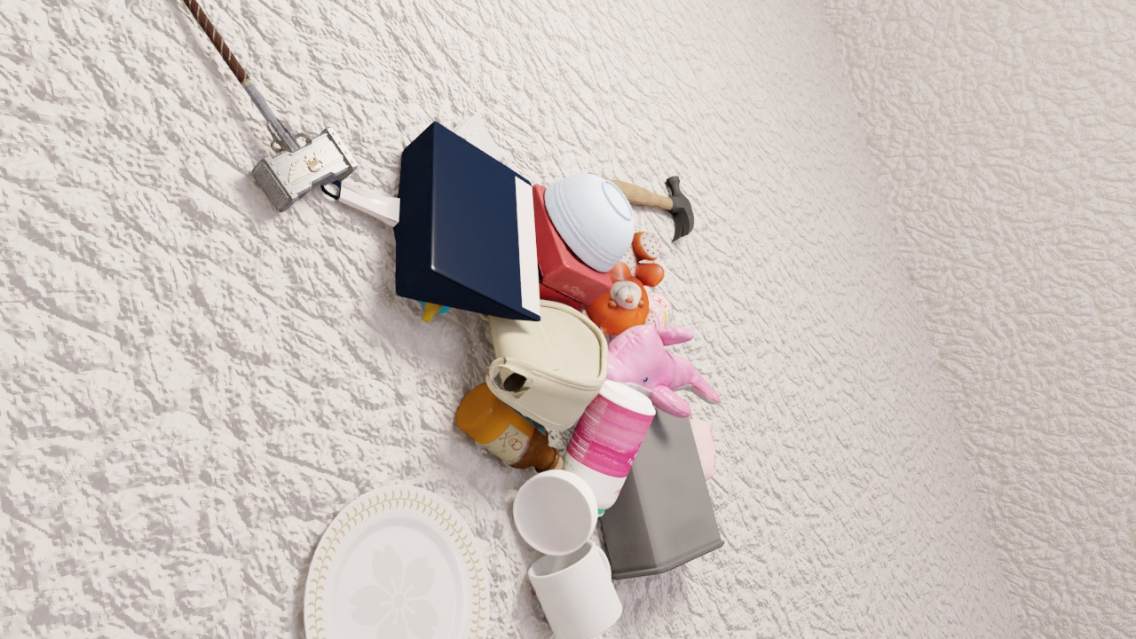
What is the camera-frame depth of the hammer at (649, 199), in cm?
147.5
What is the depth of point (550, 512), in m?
0.998
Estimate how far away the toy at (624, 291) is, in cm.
126.5
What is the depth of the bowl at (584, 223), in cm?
115.3
